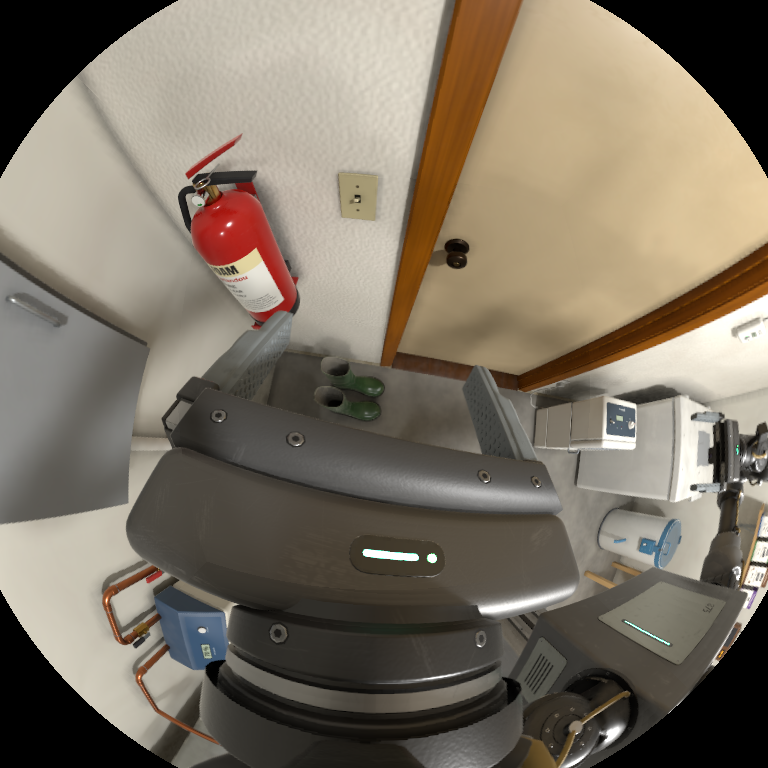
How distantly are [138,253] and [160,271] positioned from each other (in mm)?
95

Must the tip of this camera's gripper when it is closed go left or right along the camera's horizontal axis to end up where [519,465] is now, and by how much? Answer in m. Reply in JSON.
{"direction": "right", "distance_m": 0.043}

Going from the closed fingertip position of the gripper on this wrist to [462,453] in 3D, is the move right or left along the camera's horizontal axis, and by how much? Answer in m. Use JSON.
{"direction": "right", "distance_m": 0.023}

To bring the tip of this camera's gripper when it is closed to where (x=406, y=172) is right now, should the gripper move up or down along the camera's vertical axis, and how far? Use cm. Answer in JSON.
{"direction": "up", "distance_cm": 32.9}

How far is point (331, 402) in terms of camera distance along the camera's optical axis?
138.2cm

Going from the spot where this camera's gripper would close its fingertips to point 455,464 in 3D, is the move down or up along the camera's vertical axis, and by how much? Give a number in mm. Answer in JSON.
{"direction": "down", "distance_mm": 40}

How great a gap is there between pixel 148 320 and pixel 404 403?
124.1 cm

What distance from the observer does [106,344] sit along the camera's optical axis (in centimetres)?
26.3

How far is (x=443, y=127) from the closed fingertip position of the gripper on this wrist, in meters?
0.346

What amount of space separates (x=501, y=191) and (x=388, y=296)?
17.58 inches

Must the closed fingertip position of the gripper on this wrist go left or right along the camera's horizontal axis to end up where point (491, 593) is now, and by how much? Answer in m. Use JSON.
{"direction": "right", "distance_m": 0.022}

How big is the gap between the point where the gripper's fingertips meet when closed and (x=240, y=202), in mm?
402

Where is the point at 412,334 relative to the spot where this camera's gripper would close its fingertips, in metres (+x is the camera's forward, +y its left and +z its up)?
(1.059, -0.134, 0.213)

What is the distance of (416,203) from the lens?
383mm

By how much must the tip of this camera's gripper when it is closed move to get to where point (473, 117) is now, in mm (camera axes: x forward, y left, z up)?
(51, -118, 333)

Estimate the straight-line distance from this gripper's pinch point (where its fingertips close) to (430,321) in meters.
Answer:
0.947

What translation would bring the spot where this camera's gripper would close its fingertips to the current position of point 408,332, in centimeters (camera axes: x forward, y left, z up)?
(104.4, -11.4, 22.0)

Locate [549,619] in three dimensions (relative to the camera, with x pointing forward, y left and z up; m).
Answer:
(0.205, -0.229, -0.326)

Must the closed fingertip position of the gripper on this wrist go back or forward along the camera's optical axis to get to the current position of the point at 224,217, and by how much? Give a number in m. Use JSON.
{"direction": "forward", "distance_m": 0.154}

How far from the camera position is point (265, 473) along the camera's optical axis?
0.050 m
